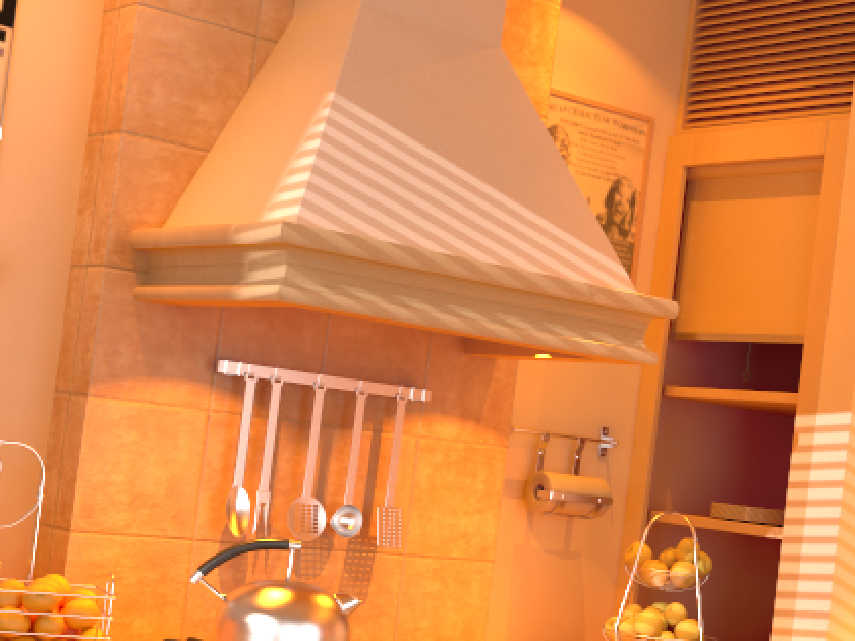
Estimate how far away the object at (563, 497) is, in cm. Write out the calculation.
Opposite edges: (525, 492), (612, 498)
Actual span ≈ 20.5 cm
Span in pixels = √((612 - 525)² + (498 - 492)²) = 87 px
Focal length ≈ 1810 px
Distance from the camera = focal length · actual span / span in pixels = 1810 · 20.5 / 87 = 426.5 cm
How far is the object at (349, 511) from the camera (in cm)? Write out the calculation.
Opposite edges: (360, 383), (354, 537)
Actual span ≈ 31.6 cm
Span in pixels = √((360 - 354)² + (537 - 383)²) = 154 px
Distance from the camera = focal length · actual span / span in pixels = 1810 · 31.6 / 154 = 371.4 cm
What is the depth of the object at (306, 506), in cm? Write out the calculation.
Opposite edges: (316, 385), (318, 537)
Actual span ≈ 30.6 cm
Span in pixels = √((318 - 316)² + (537 - 385)²) = 152 px
Distance from the camera = focal length · actual span / span in pixels = 1810 · 30.6 / 152 = 364.4 cm
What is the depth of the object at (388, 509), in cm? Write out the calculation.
Opposite edges: (399, 398), (394, 550)
Actual span ≈ 31.7 cm
Span in pixels = √((399 - 394)² + (550 - 398)²) = 152 px
Distance from the camera = focal length · actual span / span in pixels = 1810 · 31.7 / 152 = 377.5 cm
